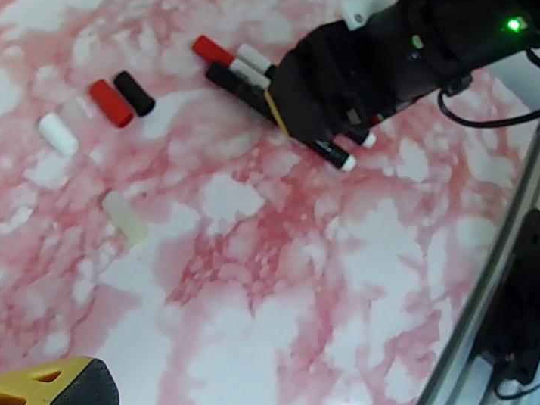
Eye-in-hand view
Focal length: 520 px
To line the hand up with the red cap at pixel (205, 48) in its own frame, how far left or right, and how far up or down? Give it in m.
Go 0.088 m to the left and 0.037 m down.
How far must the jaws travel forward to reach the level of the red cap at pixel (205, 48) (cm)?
Around 35.3 cm to go.
